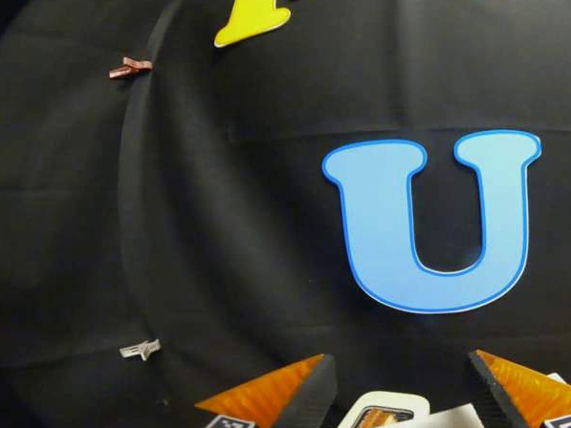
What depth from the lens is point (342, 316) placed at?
472mm

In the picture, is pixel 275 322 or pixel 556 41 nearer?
pixel 556 41

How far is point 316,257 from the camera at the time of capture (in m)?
0.49

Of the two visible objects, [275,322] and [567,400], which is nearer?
[567,400]

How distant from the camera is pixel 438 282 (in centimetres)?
38.7

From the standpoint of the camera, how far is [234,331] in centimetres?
58.9

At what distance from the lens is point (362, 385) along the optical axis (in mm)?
464

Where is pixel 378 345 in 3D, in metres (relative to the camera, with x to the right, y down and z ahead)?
(0.136, 0.247, 0.443)

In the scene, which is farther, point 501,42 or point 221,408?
point 501,42

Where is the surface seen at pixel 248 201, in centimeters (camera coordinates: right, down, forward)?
(-6.9, -2.6, 55.1)

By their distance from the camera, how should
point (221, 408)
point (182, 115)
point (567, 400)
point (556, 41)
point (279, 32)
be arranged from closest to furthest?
point (567, 400)
point (221, 408)
point (556, 41)
point (279, 32)
point (182, 115)

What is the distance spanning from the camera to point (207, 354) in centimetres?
62.8

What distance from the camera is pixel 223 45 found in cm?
58.9

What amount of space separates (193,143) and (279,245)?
0.30m

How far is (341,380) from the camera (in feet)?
1.59

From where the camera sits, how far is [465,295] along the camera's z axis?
1.203 ft

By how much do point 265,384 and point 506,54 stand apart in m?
0.53

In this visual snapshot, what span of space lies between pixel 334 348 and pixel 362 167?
350mm

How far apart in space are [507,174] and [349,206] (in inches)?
9.43

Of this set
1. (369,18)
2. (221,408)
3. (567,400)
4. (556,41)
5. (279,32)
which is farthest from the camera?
(279,32)

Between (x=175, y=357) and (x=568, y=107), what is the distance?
0.97 meters

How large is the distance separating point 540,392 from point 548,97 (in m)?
0.45

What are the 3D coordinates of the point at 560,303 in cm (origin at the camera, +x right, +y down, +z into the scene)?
(37.8, 15.6, 28.8)
